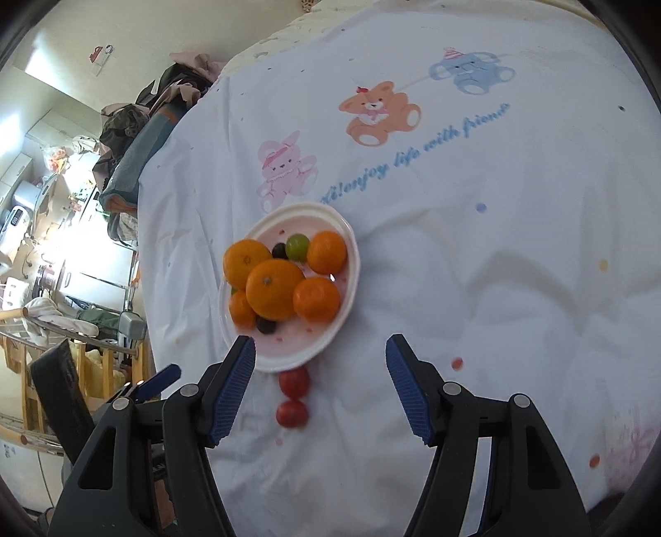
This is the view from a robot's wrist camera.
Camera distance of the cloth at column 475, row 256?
I'd estimate 7.1 inches.
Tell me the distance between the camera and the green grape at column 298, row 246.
I'd say 10.9 inches.
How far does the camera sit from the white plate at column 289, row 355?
About 9.4 inches.
